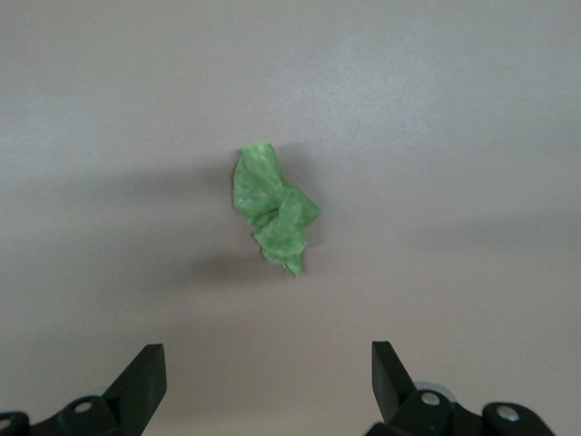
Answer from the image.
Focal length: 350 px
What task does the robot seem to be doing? It seems to be getting ready to pick up the item lying on the surface.
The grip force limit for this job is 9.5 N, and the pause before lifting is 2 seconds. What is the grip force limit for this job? The grip force limit is 9.5 N.
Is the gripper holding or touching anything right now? No, the gripper's fingers are open and not touching any object.
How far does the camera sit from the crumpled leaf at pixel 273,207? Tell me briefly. 35.2 cm or so.
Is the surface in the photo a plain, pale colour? Yes, the surface is plain and pale.
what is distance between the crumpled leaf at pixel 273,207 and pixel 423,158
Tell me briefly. roughly 15.8 cm
